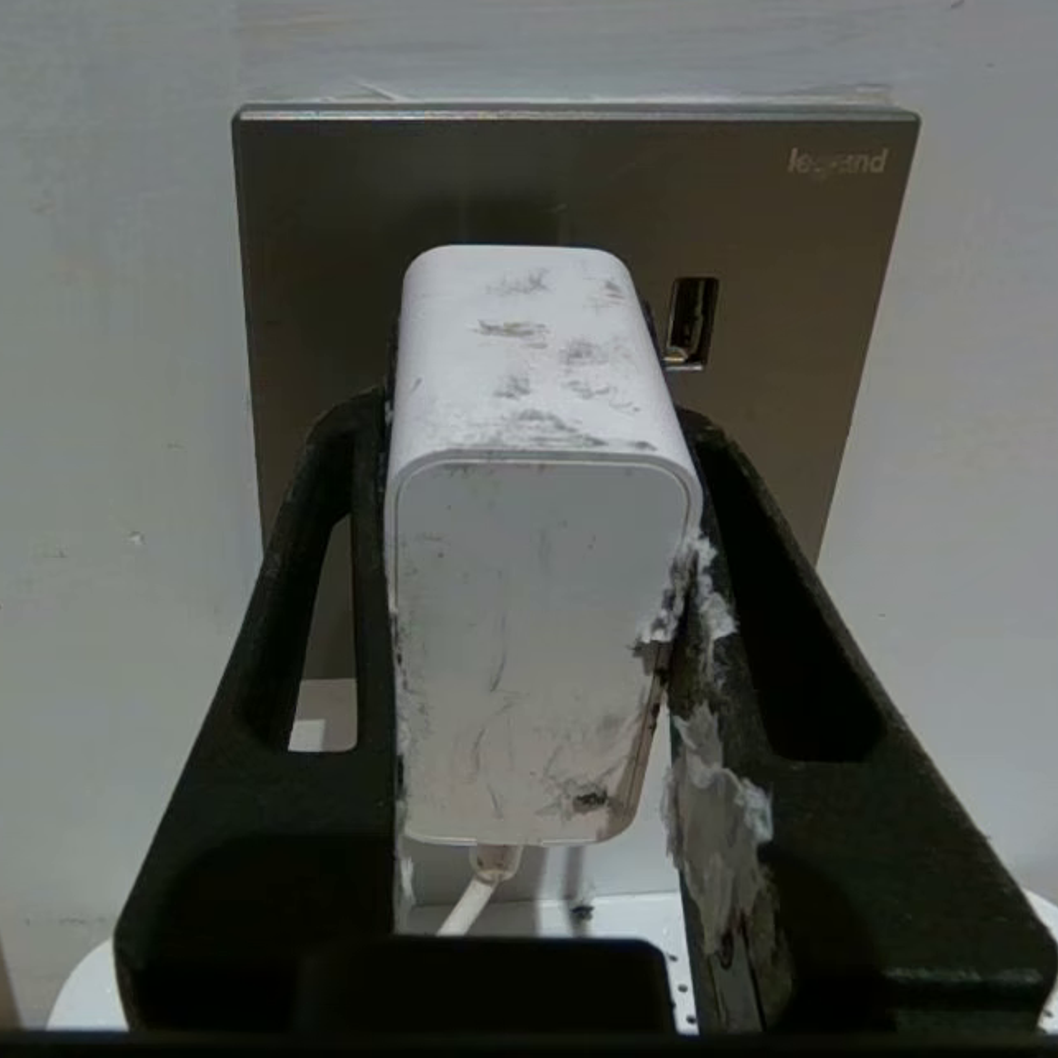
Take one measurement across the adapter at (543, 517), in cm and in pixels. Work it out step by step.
Real span ≈ 6.4 cm
Edges: (531, 846), (553, 247)
Apparent span = √((553 - 531)² + (846 - 247)²) = 599 px
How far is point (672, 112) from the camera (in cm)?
12.4
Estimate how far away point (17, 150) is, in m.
0.133
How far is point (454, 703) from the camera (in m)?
0.104
